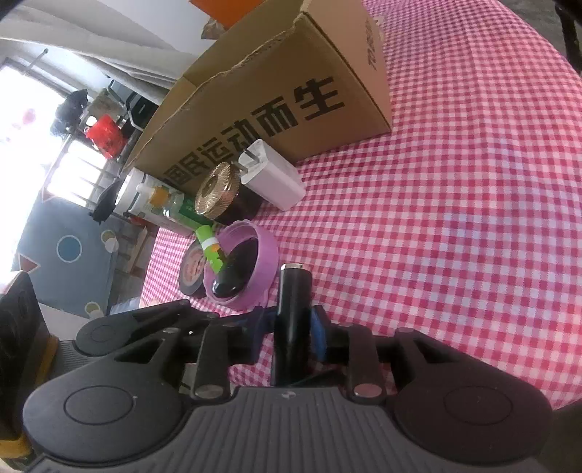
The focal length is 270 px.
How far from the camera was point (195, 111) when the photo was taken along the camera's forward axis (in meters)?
0.18

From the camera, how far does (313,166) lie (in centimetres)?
21.9

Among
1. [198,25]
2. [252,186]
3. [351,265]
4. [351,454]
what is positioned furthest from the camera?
[198,25]

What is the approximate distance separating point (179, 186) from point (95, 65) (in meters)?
1.30

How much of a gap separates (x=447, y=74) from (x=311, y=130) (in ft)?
0.41

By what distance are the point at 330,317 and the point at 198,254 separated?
0.18 metres

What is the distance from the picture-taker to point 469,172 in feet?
0.42

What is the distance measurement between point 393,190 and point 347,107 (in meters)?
0.06

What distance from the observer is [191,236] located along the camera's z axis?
325mm

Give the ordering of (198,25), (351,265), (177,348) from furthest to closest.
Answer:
(198,25) → (351,265) → (177,348)

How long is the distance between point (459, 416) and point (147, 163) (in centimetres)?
32.2

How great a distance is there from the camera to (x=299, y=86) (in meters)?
0.15

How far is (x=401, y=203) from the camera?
15.4cm

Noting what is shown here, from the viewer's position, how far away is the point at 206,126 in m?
0.20

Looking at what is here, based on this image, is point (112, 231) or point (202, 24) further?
point (112, 231)

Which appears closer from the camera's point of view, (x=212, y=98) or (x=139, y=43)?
(x=212, y=98)

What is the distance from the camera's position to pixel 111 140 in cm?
142.2

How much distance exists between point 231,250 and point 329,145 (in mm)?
115

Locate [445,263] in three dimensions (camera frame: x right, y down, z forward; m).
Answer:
(0.080, 0.009, 0.123)

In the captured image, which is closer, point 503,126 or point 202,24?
point 503,126

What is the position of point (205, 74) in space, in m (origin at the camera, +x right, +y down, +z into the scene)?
(-0.134, -0.277, 0.357)

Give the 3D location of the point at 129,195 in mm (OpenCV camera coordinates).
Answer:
(-177, -56, 259)

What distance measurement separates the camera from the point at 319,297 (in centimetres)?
16.8
